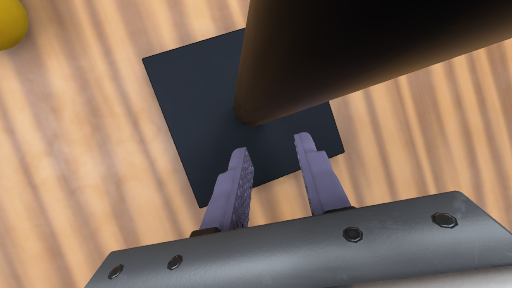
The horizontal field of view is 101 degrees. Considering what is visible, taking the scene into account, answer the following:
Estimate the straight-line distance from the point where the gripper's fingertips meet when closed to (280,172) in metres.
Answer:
0.10

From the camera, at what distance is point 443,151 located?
298mm

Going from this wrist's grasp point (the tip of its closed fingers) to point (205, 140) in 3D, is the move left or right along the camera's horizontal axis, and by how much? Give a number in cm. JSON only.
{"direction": "left", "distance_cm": 6.7}

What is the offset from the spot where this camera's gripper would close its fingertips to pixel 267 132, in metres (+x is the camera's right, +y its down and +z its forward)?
(0.001, -0.019, 0.087)

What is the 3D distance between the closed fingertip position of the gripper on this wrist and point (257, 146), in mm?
86

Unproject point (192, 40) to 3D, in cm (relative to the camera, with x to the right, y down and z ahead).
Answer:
(-7.4, -12.0, 24.8)

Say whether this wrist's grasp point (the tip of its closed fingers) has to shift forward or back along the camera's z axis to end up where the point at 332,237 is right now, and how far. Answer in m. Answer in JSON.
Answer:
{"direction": "back", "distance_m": 0.097}

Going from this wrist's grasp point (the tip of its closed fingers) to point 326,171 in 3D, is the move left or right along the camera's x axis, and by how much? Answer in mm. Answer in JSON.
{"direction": "right", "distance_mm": 21}

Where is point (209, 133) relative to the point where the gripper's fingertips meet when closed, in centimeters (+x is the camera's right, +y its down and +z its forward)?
(-6.2, -1.7, 7.8)

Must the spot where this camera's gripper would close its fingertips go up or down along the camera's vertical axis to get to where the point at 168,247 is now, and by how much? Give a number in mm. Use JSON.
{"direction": "down", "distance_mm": 27}

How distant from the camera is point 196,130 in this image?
0.23 m

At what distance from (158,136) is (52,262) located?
18.1cm

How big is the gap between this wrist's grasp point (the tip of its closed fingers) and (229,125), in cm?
9.4

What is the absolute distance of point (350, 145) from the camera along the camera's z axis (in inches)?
10.99

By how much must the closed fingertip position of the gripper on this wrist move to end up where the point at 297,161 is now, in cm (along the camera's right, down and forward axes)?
(3.5, 1.4, 9.2)

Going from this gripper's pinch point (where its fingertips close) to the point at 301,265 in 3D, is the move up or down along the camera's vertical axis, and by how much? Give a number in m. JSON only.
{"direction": "down", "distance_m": 0.023}

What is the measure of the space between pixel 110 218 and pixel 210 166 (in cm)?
13.2

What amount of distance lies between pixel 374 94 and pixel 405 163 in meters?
0.10

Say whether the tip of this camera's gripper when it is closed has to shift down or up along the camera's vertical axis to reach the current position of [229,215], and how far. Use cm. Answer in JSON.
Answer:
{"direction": "down", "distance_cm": 2.5}

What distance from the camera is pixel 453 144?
299mm
